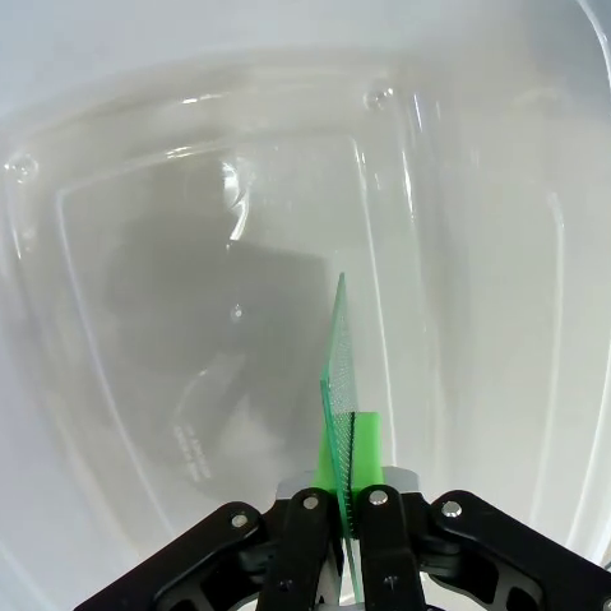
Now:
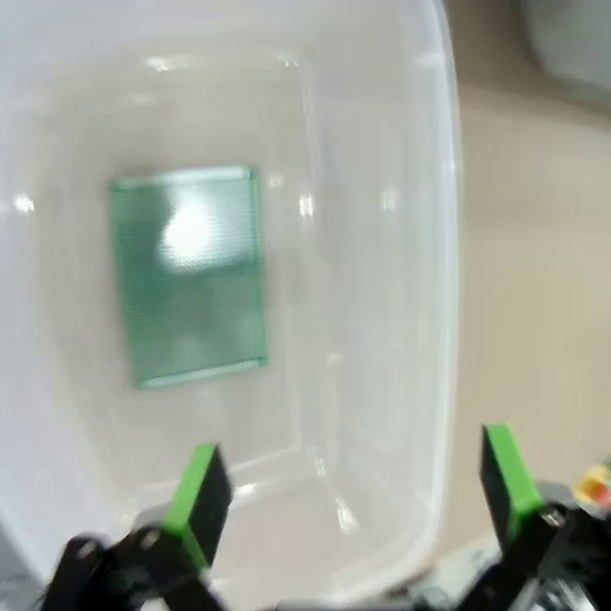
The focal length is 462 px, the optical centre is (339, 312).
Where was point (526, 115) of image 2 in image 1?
out of view
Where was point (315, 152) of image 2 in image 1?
[430, 222]
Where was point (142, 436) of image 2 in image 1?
hidden
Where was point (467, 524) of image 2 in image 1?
hidden
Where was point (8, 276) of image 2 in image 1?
[21, 413]
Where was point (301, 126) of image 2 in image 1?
[412, 187]
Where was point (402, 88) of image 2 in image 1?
[594, 167]
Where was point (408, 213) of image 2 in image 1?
[584, 344]
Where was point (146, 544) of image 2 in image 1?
on the gripper
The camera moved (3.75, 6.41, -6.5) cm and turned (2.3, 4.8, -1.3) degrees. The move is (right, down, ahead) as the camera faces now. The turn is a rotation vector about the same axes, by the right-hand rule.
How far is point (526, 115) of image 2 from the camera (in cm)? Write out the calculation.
Same point in image 1: out of view, so can't triangulate
Estimated depth ~ 31.6 cm
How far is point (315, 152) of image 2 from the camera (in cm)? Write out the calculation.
Same point in image 1: (430, 222)
Lens distortion: too large to triangulate
Estimated depth ~ 26.1 cm
